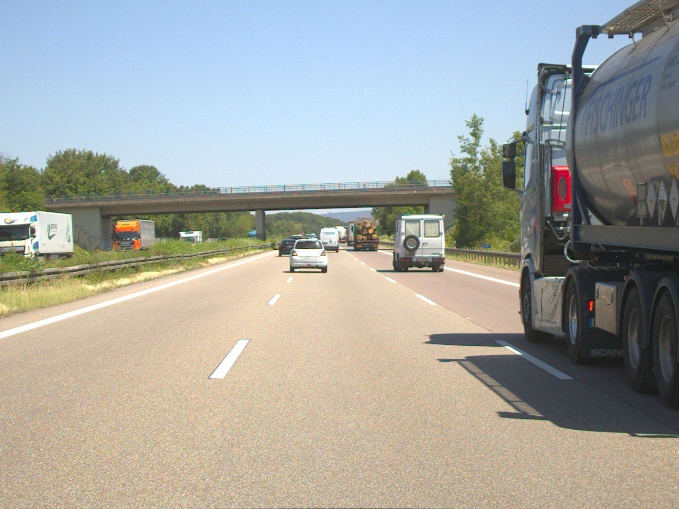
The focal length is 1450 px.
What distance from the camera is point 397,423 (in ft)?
40.0

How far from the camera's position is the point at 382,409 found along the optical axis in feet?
43.6

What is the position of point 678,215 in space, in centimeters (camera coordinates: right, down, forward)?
(300, -34, 1289)

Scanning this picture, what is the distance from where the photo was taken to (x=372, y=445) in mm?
11051

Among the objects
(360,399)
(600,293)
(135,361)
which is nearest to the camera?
(360,399)

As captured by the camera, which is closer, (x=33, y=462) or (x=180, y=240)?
(x=33, y=462)

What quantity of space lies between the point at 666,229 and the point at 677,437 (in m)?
4.32

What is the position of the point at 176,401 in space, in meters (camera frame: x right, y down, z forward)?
(-1.54, 1.38, 13.71)

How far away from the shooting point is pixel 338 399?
14.0m

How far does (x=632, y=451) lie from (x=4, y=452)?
458cm

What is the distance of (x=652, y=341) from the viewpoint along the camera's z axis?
1378 centimetres

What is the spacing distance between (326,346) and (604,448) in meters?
10.4

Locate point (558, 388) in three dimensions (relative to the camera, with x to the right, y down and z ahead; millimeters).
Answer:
(2271, 1384, 15128)

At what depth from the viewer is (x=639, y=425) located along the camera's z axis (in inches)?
480

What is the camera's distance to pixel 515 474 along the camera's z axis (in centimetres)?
963

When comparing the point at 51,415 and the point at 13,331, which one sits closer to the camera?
the point at 51,415

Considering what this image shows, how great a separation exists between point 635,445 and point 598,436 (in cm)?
59

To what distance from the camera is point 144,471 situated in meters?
9.58

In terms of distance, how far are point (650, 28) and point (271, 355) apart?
21.3 ft

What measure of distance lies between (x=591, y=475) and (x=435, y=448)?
148 cm

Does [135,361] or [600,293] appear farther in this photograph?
[135,361]

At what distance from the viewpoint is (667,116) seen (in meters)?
13.0

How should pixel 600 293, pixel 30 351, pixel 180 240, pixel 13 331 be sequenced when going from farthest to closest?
pixel 180 240
pixel 13 331
pixel 30 351
pixel 600 293
